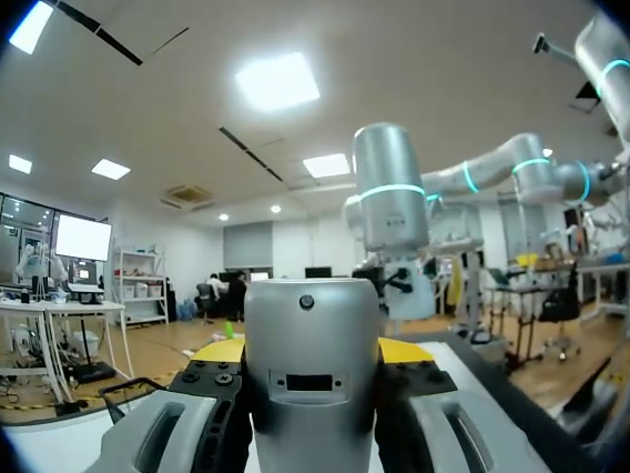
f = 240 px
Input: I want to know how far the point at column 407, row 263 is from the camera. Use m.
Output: 0.28
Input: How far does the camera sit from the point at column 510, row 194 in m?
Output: 3.72
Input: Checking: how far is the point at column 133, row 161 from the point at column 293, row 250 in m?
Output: 3.94
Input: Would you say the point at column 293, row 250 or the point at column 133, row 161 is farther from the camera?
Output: point at column 293, row 250
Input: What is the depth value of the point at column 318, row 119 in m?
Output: 2.36
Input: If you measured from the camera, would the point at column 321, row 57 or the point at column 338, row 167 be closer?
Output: point at column 321, row 57
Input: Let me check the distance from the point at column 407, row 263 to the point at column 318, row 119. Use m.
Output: 2.46
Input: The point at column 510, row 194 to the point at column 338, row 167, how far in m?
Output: 3.87
